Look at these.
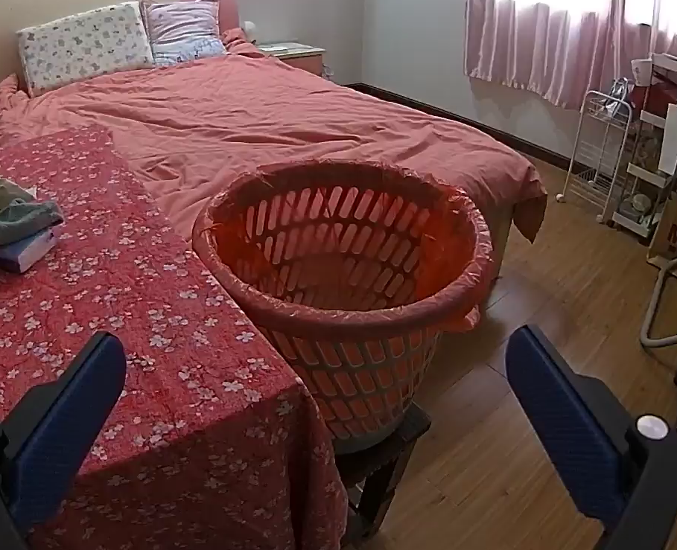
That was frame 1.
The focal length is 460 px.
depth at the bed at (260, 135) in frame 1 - 125cm
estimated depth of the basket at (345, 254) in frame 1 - 57cm
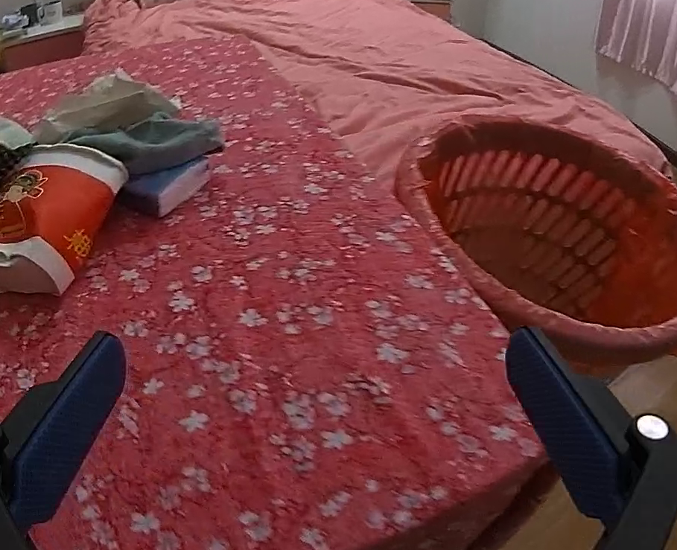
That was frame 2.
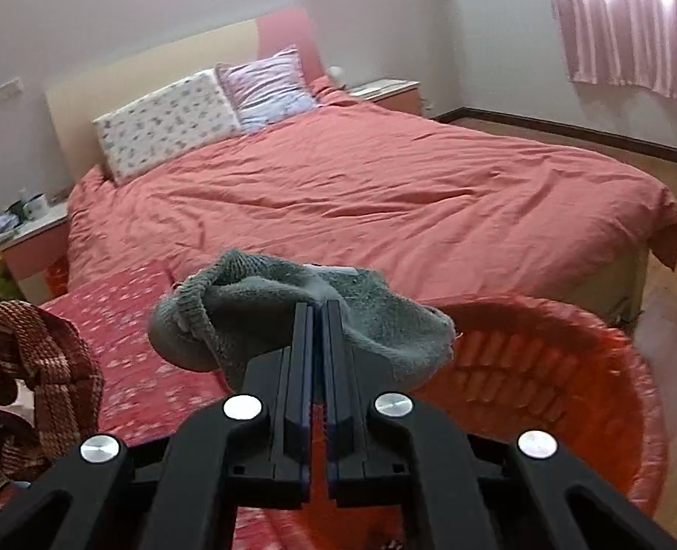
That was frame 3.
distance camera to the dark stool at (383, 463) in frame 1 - 52cm
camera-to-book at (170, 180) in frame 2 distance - 26cm
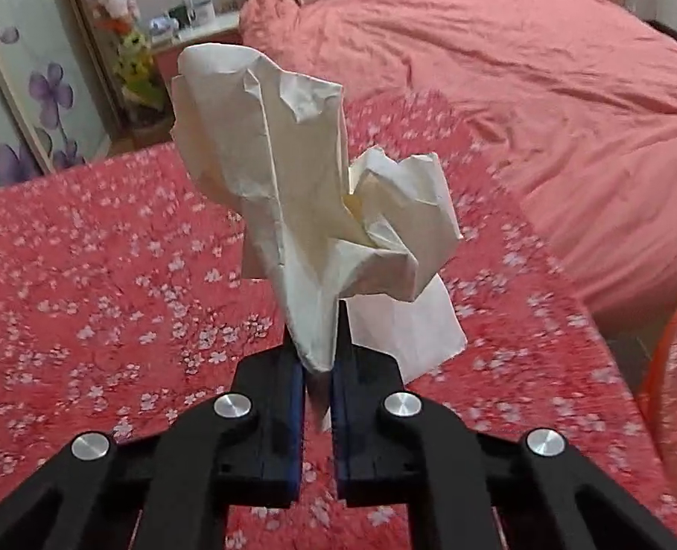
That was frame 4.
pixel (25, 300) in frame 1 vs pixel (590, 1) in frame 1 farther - Pixel (590, 1) in frame 1
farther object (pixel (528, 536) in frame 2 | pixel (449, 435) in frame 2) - Pixel (528, 536) in frame 2
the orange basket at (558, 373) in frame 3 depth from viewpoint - 35cm
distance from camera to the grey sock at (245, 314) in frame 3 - 12cm
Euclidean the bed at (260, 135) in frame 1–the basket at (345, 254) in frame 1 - 81cm
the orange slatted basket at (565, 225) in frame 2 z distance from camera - 43cm
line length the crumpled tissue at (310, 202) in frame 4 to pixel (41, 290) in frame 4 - 31cm
